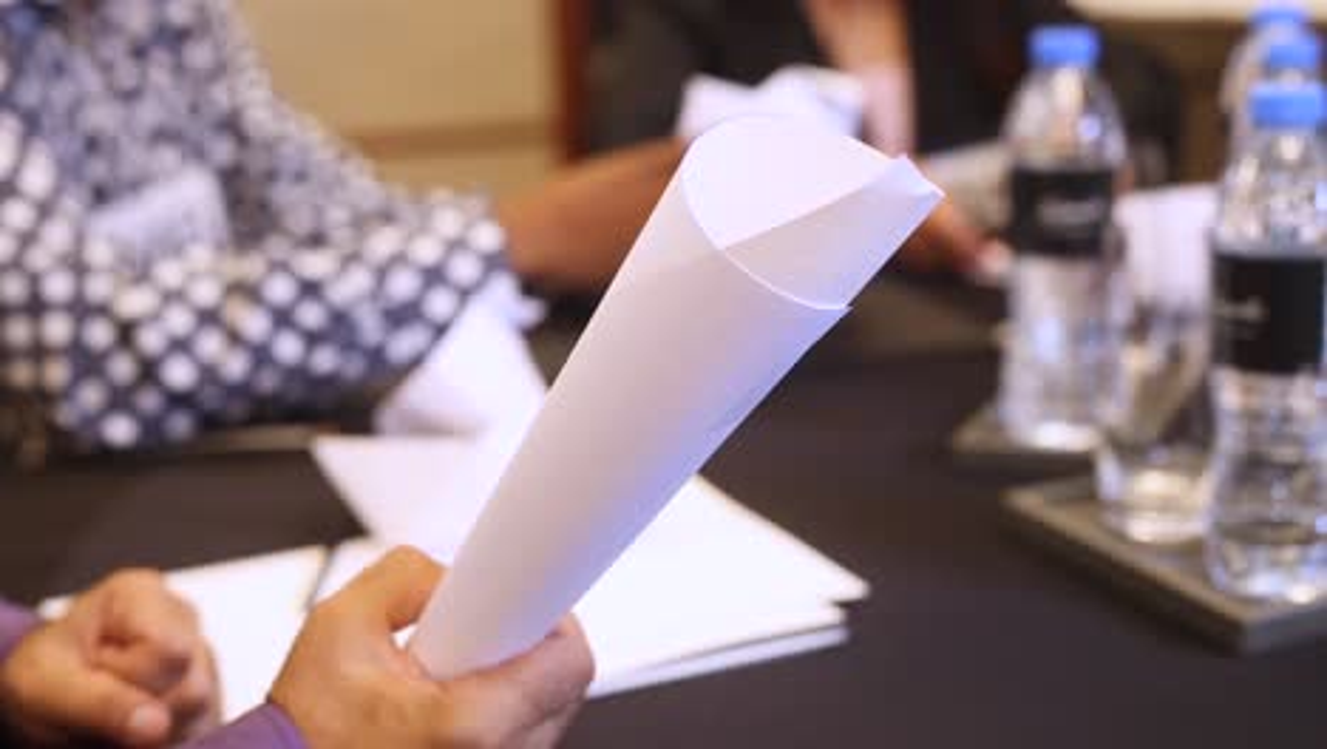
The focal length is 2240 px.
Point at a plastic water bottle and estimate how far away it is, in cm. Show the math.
Location: (1061, 242)
Opposite edges: (1050, 446), (1067, 26)
Size in the image = sqrt((1067 - 1050)^2 + (446 - 26)^2) = 420 px
Physical size: about 20.5 cm
Depth = focal length * physical size / size in the image = 2240 * 20.5 / 420 = 109.3 cm
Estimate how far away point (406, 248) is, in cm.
117.8
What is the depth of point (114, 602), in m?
0.813
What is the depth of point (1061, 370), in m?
1.111
